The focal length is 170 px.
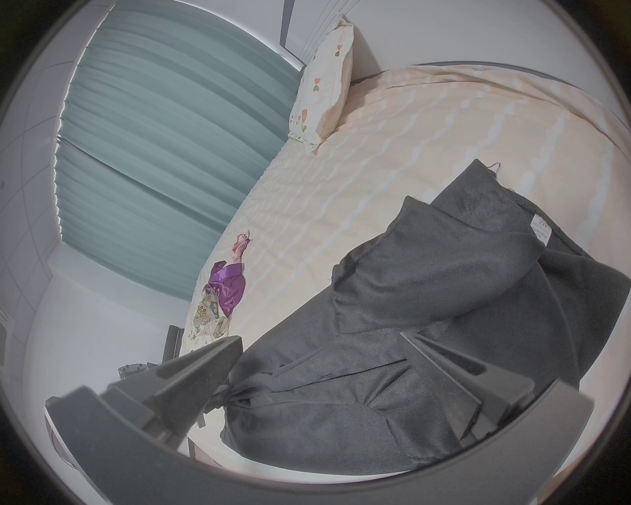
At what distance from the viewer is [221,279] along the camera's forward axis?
506mm

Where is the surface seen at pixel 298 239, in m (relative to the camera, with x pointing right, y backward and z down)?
(-0.033, -0.348, -0.027)

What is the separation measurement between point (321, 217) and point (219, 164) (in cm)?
145.2

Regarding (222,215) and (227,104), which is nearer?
(227,104)

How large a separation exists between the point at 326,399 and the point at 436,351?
0.15m

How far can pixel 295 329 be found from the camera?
238 mm

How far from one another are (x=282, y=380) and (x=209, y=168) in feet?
5.43

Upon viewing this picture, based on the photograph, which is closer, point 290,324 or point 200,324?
point 290,324

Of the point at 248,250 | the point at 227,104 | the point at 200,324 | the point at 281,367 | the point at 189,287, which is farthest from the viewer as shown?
the point at 189,287

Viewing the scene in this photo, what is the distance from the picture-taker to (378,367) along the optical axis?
13.4 cm

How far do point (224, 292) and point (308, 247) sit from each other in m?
0.32

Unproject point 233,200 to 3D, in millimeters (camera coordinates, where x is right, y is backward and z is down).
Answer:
(-781, -1514, -503)

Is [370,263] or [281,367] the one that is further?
[281,367]

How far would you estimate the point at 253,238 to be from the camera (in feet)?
1.92

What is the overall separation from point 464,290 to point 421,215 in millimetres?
94

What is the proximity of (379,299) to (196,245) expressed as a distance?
6.742 ft

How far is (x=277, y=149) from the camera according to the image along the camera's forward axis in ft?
4.35

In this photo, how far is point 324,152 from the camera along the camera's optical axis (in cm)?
43.4

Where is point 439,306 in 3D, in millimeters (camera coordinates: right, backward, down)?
(104, -118, 45)

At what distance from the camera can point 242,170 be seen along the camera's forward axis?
1.36m

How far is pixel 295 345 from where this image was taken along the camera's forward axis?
0.730ft

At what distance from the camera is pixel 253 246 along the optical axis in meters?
0.55

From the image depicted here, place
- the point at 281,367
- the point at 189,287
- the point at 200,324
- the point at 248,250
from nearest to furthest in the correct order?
the point at 281,367 < the point at 200,324 < the point at 248,250 < the point at 189,287
